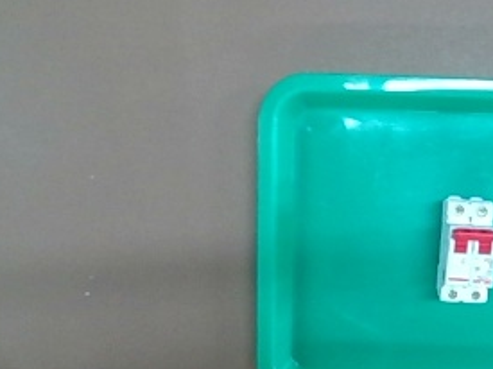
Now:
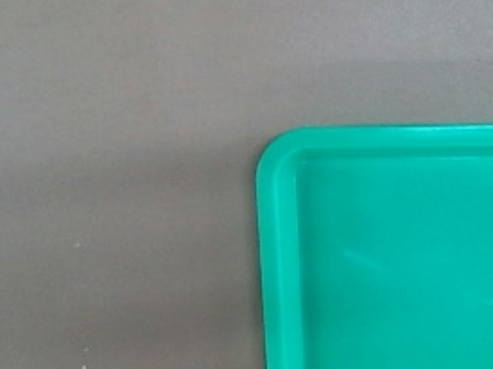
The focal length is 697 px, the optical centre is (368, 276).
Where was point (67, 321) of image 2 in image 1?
[76, 248]
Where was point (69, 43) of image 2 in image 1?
out of view
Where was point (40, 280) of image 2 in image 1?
[55, 208]
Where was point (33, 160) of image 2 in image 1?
[59, 96]
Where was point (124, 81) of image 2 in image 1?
[147, 29]
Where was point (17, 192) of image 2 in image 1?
[41, 125]
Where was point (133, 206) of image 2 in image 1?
[146, 143]
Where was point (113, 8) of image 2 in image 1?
out of view
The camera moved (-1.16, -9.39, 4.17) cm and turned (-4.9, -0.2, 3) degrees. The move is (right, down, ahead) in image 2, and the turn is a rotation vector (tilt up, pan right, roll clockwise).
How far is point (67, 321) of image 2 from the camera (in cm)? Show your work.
Match in image 1: (76, 248)
Lens distortion: small
With the camera's turn undone = (76, 248) rotated by (4.9, 0.2, -3) degrees = (74, 203)
Shift in y = 203 − 321 = -118 px
Pixels from centre = 203 − 276 = -73 px
Depth = (focal length × move down − pixels from centre × move ahead) ÷ shift = (697 × (-9.39) − (-73) × 4.17) ÷ (-118) = (-6544.83 − (-304.41)) ÷ (-118) = -6240.42 ÷ (-118) = 52.9 cm
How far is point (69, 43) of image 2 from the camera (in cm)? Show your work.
Match in image 1: out of view, so can't triangulate
Estimated depth ≈ 47.3 cm
